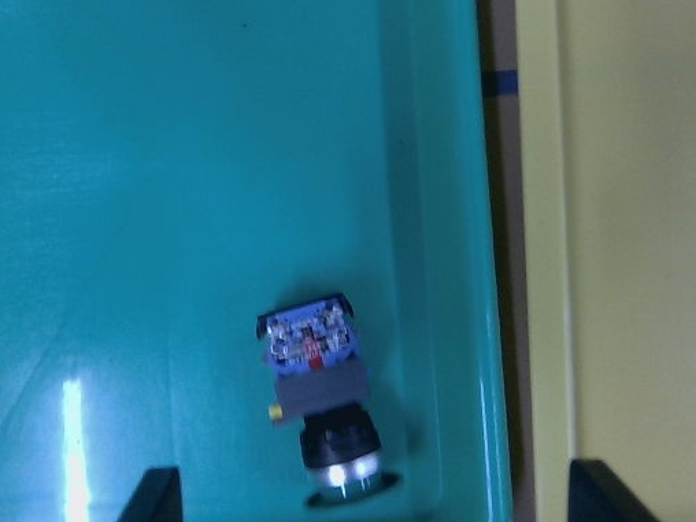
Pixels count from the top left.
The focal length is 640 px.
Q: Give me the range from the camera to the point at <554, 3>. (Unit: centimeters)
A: 22.5 cm.
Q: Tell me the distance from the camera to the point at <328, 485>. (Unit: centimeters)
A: 22.5 cm.
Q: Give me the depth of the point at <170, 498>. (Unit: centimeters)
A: 13.6 cm.
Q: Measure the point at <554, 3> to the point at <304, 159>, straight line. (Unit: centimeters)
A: 10.6 cm.
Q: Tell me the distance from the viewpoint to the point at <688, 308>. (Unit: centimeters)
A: 25.7 cm.
